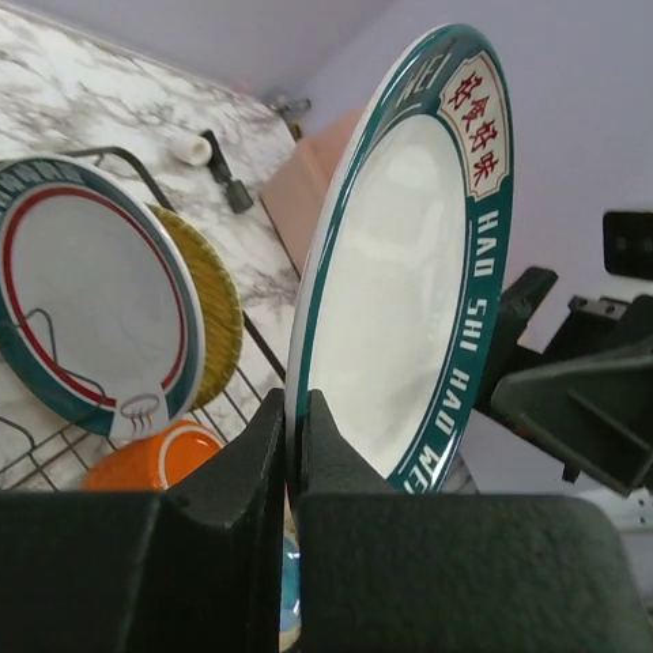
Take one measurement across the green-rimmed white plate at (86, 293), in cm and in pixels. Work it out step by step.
Actual size ≈ 19.2 cm
Edges: (16, 162), (157, 431)
Size in pixels = √((157 - 16)² + (431 - 162)²) = 304 px
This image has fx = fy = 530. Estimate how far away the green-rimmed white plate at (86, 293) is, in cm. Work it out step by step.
Depth = focal length × actual size / size in pixels = 530 × 19.2 / 304 = 33.5 cm
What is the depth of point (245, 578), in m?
0.057
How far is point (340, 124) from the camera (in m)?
0.729
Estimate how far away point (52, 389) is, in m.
0.400
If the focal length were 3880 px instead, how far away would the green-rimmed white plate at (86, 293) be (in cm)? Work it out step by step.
Depth = focal length × actual size / size in pixels = 3880 × 19.2 / 304 = 245.1 cm
